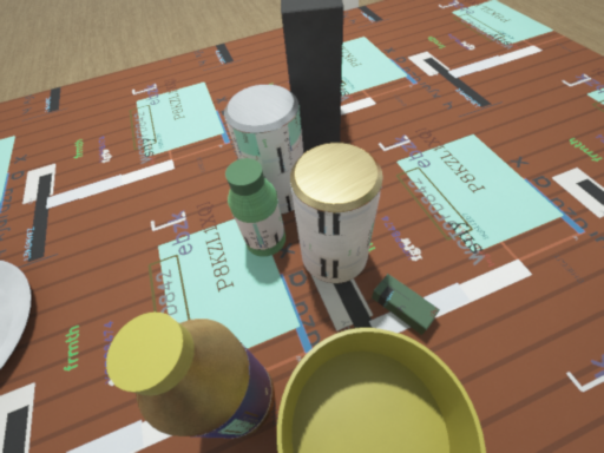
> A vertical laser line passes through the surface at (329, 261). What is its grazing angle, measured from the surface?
0 deg
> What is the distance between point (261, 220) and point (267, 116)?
0.088 m
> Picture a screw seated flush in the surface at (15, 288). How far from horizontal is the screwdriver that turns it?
65 deg
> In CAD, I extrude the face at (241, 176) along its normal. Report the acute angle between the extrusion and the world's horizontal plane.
90 deg
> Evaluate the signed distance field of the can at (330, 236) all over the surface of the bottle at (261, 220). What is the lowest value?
0.021 m
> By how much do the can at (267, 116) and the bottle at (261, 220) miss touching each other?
0.008 m
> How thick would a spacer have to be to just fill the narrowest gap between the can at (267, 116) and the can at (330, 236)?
0.038 m
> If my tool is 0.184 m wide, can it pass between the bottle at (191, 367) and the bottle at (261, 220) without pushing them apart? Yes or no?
no
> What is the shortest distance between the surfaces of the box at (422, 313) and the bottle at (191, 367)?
0.112 m
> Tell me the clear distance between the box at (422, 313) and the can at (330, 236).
0.022 m
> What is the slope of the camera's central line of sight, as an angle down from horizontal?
55 deg
